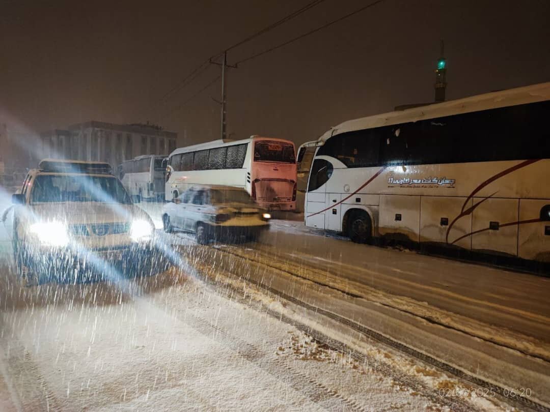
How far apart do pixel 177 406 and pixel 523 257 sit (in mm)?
7645

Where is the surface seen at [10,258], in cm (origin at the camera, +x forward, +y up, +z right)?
(745, -114, -571)

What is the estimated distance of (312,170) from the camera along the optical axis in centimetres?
1255

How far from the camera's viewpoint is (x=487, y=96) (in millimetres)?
8188

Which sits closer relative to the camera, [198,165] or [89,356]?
[89,356]

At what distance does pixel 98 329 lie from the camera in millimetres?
4059

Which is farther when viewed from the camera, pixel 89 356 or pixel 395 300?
pixel 395 300

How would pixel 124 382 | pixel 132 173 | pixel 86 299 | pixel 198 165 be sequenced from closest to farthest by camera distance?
pixel 124 382 → pixel 86 299 → pixel 198 165 → pixel 132 173

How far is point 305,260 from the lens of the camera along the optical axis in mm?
8117

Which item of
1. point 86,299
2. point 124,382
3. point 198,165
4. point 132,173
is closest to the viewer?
point 124,382

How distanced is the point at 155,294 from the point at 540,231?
7.53 m

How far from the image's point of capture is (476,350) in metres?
3.79

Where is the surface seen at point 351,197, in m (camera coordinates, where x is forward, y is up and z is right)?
(11.04, 0.28, 2.45)

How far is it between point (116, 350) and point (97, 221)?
9.45ft

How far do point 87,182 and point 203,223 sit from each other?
343 centimetres

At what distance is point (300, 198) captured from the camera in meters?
25.1

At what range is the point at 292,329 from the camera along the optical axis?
164 inches

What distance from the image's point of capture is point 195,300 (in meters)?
5.11

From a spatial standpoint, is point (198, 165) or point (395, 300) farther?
point (198, 165)

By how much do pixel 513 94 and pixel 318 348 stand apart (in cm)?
746

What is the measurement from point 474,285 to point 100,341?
20.3 feet

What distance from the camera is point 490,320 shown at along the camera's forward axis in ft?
15.4

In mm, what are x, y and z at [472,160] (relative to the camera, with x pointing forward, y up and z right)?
(8297, 1094, 4750)
